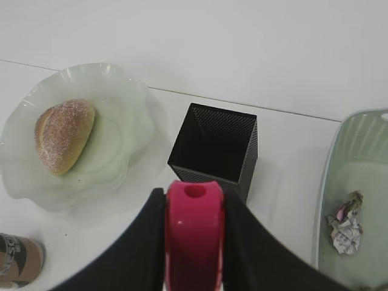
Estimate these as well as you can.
The pink sharpener seen at (194, 233): less than 62 millimeters from camera? (Y/N) N
Is the point at (314, 149) less than 800 millimeters out from the lens? (Y/N) Y
What's the range from the camera to the point at (109, 121) in millimetres? Around 458 millimeters.
the depth at the point at (261, 17) in millimetres? Roughly 496 millimeters.
What is the depth value of the point at (179, 11) in millimetres? Close to 541 millimeters.
How far does the camera sit from the point at (244, 91) in millimetres? About 439 millimeters from the camera.
How far away does the point at (261, 254) sit from the point where this was shot in millimetres? The point at (261, 254) sits about 73 millimeters away.
